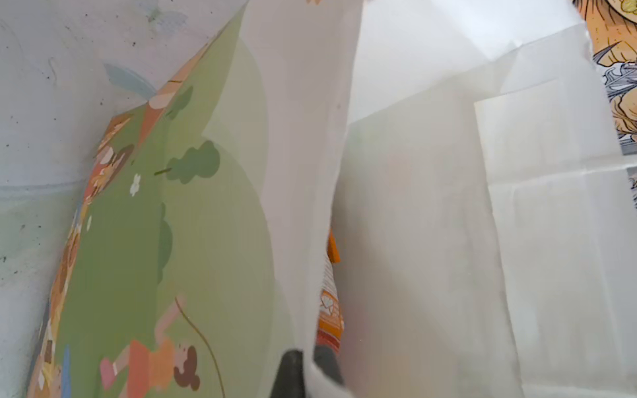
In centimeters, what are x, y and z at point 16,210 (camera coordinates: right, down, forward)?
(-17.8, 0.5, 26.3)

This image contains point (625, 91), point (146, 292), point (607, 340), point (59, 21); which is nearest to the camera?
point (146, 292)

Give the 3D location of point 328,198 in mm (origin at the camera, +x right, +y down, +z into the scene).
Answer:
(2, -1, 95)

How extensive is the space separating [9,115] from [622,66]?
0.68 m

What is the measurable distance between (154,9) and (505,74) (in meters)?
0.27

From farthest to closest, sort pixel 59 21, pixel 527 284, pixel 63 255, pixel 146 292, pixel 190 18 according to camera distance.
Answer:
pixel 190 18
pixel 59 21
pixel 63 255
pixel 527 284
pixel 146 292

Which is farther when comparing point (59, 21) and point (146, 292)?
point (59, 21)

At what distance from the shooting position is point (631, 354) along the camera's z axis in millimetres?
167

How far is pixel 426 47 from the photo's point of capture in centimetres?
20.7

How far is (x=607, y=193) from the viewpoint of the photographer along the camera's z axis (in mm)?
174

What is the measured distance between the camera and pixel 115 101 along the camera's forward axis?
0.31 metres

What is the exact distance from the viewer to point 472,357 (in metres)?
0.20

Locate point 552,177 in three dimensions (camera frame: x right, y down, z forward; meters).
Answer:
(0.097, -0.009, 0.188)

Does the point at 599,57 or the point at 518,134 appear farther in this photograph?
the point at 599,57

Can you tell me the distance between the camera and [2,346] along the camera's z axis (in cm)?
25.5

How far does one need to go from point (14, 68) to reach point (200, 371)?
0.812 ft

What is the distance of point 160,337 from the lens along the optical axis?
13.8cm

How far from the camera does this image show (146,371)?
0.14 meters

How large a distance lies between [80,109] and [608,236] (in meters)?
0.30

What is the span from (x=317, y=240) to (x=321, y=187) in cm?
1.1

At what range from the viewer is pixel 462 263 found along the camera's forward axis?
0.21 m

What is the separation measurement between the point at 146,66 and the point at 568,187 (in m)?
0.29

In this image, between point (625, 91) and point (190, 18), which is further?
point (625, 91)
